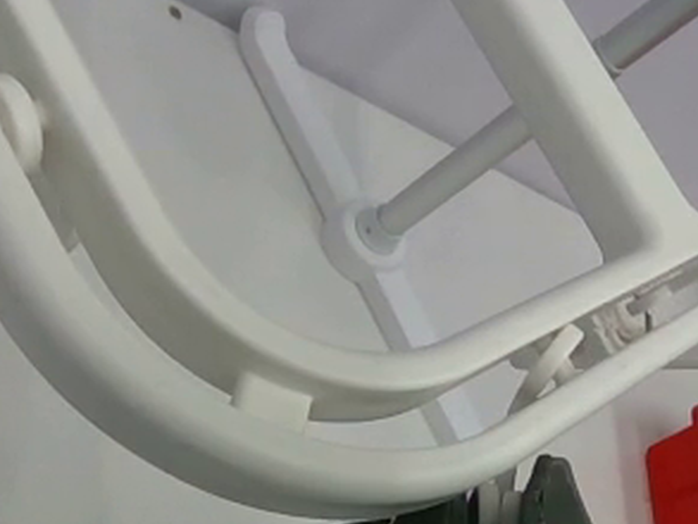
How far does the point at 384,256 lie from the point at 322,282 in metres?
0.05

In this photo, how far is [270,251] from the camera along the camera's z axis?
63.9 centimetres

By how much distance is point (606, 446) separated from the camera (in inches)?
30.94

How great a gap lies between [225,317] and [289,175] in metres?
0.59

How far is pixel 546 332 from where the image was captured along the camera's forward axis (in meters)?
0.12

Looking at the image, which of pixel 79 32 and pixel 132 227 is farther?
pixel 79 32

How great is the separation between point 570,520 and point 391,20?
0.66 m

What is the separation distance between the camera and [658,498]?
78.6 cm

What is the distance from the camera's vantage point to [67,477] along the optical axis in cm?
47.5

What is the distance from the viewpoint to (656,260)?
0.460ft

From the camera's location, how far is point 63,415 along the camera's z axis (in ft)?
1.61

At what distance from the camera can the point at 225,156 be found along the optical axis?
0.65m

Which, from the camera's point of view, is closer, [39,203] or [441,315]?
[39,203]

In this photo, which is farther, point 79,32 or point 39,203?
point 79,32

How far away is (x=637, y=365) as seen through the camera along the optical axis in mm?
131

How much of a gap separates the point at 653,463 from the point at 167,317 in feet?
2.56

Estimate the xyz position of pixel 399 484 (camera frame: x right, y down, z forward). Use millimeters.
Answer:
(6, 26, 107)

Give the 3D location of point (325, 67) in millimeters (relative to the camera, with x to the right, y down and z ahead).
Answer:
(-16, -152, 766)

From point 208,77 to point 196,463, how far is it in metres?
0.60

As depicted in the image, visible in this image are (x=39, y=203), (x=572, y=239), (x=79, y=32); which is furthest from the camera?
(x=572, y=239)

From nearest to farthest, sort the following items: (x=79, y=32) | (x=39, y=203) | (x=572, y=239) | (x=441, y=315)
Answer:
1. (x=39, y=203)
2. (x=79, y=32)
3. (x=441, y=315)
4. (x=572, y=239)

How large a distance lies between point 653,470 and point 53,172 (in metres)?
0.78

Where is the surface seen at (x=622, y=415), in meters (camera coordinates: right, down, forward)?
(0.252, 0.141, 0.826)
